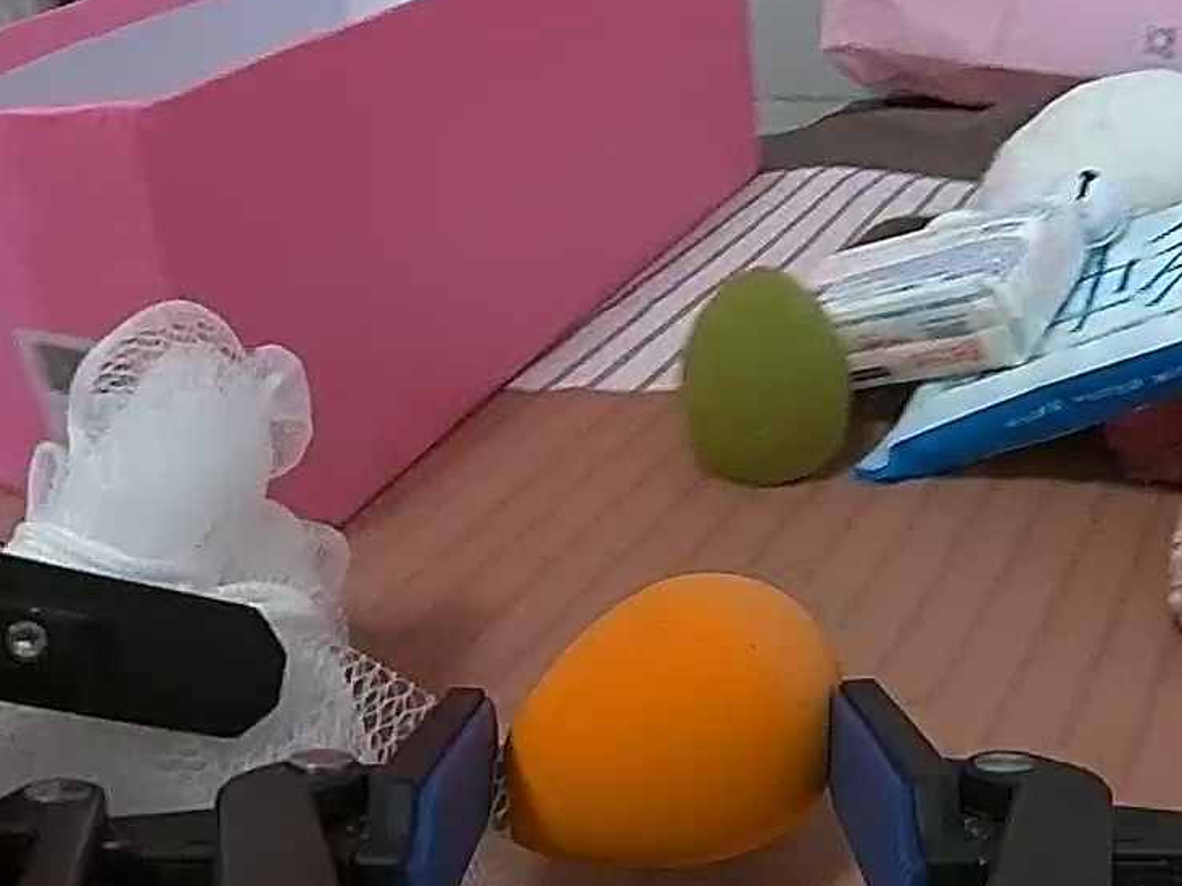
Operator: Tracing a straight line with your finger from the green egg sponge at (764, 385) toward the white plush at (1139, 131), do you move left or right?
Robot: Right
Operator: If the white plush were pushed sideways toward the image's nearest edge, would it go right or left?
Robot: Right
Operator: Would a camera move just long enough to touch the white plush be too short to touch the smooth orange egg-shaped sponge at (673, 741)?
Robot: No
